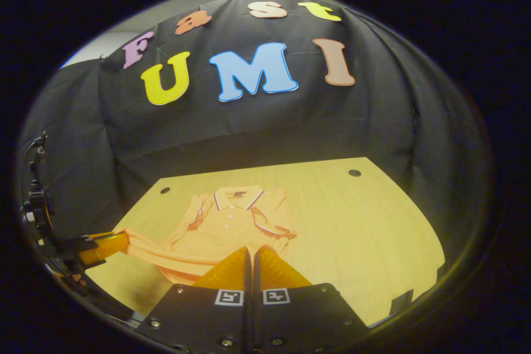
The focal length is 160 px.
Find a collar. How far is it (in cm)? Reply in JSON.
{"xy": [240, 197], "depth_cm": 51.3}
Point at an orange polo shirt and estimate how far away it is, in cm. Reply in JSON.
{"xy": [236, 218], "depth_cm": 43.7}
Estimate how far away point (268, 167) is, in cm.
68.1
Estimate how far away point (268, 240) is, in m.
0.347
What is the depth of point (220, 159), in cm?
74.7
